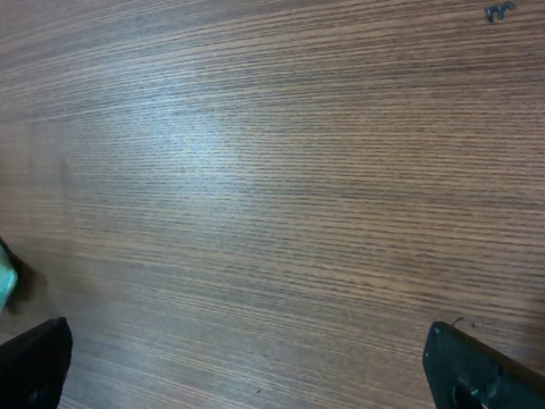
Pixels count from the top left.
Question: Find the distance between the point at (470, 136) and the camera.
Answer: 17.6 centimetres

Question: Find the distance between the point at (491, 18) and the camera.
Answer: 16.9 centimetres

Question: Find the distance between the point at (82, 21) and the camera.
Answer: 25.2 centimetres

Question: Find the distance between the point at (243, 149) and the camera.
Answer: 21.5 centimetres

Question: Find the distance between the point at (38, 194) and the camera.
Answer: 28.1 centimetres

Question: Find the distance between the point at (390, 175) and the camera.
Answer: 18.9 centimetres

